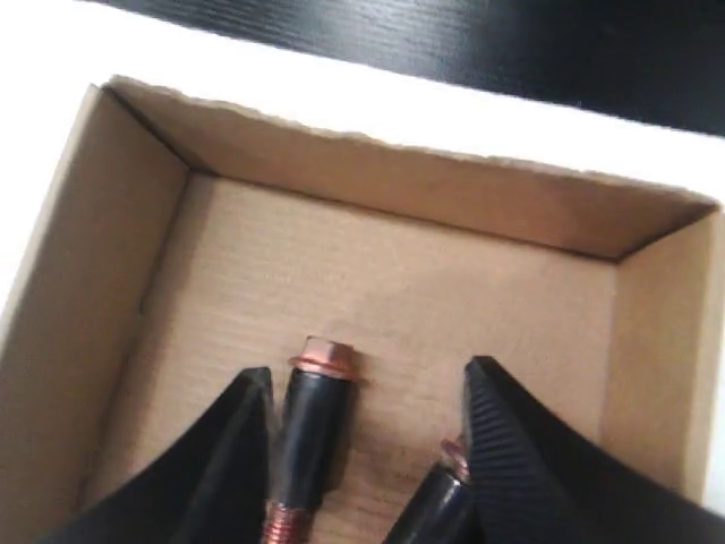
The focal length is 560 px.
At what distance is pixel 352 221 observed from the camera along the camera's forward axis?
201 mm

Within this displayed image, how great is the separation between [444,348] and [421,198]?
0.051 m

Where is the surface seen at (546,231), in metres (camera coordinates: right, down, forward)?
(0.057, -0.006, 0.177)

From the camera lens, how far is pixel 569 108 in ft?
0.685

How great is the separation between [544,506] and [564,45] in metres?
0.191

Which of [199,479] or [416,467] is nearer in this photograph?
[199,479]

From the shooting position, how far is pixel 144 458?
0.604ft

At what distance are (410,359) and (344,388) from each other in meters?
0.025

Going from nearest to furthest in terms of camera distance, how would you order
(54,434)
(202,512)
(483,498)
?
(202,512) < (483,498) < (54,434)

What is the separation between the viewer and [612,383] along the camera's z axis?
17.6 cm

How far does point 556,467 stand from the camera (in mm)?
77

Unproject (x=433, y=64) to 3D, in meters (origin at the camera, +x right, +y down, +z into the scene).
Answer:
(0.026, -0.074, 0.222)

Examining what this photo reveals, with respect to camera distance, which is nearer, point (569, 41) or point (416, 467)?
point (416, 467)

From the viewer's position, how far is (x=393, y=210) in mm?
194

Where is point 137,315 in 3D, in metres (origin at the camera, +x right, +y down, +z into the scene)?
(-0.079, 0.023, 0.194)

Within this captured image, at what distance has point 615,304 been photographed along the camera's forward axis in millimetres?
186

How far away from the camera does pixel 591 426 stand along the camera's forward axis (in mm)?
177

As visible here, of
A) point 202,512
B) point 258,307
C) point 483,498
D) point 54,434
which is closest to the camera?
point 202,512

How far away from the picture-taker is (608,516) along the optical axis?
0.067 meters

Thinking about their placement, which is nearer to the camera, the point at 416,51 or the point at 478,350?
the point at 478,350

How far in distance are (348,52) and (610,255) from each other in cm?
12.8

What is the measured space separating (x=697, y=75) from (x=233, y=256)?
18.6 cm

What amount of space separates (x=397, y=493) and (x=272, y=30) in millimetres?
184
